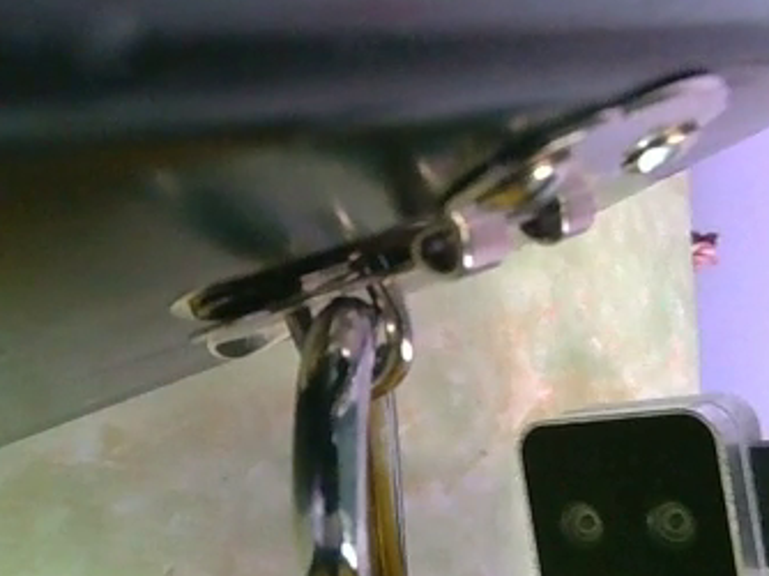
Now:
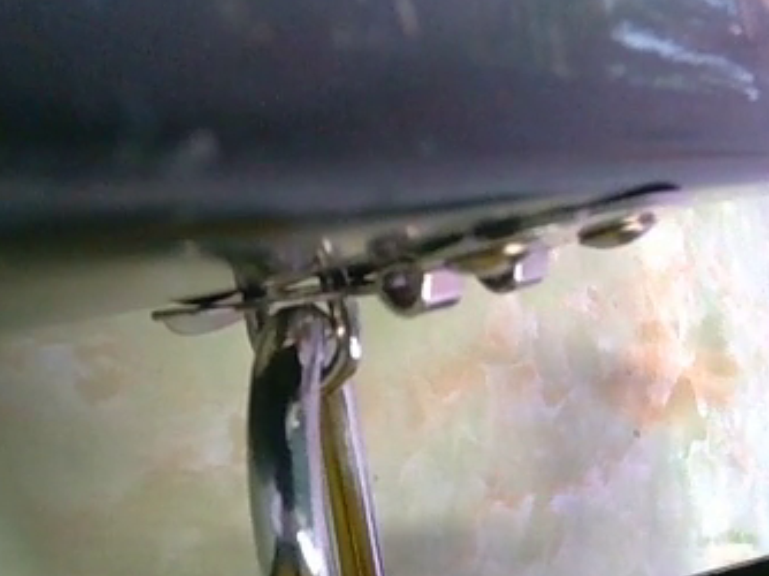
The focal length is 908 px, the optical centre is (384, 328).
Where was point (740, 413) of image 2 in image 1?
hidden
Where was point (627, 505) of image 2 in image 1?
[467, 514]
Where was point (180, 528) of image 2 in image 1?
[52, 507]
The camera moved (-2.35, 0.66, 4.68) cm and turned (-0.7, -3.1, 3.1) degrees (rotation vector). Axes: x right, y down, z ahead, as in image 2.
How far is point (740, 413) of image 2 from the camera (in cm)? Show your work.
Same point in image 1: hidden, so can't triangulate
Depth by eye ≈ 39.1 cm
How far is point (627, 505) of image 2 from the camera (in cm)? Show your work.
Same point in image 1: (467, 514)
Lens distortion: small
Corrected for the turn = (467, 514) rotated by (0.7, 3.1, -3.1) degrees = (526, 498)
Parallax in x = 526 - 627 = -101 px
Pixels from centre = 526 - 384 = 142 px
Depth = (focal length × move right - pixels from centre × move ahead) / parallax = (908 × (-2.35) - 142 × 4.68) / (-101) = (-2133.8 - 664.56) / (-101) = -2798.36 / (-101) = 27.7 cm
